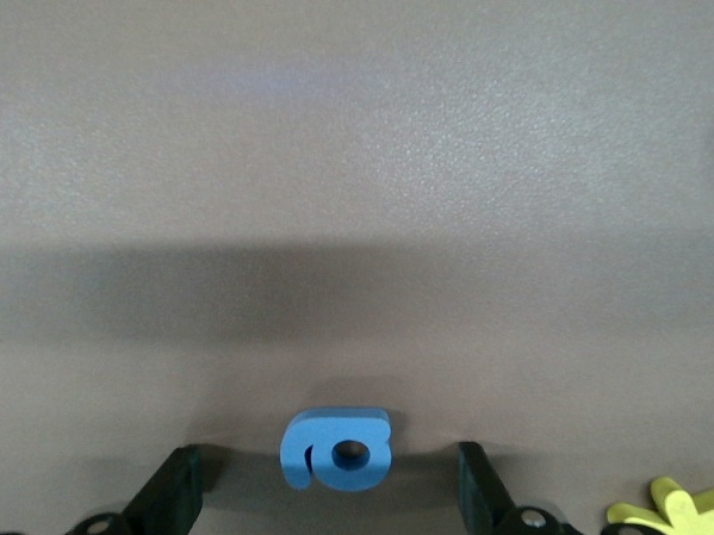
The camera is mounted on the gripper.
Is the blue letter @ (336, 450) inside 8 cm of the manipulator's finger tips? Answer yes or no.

yes

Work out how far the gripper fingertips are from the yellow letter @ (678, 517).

My estimate: 10.7 cm.

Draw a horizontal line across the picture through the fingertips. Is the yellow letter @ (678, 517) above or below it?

The yellow letter @ (678, 517) appears below the fingertips in the picture.

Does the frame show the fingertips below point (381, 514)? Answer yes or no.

No.

